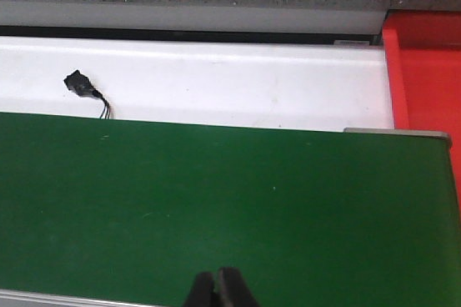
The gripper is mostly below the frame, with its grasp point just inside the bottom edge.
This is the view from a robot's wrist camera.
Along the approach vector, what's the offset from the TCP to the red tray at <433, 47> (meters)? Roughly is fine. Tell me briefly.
Estimated 0.37 meters.
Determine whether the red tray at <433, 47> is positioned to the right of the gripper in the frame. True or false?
true
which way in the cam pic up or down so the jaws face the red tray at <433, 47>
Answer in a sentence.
Head up to aim at the red tray at <433, 47>.
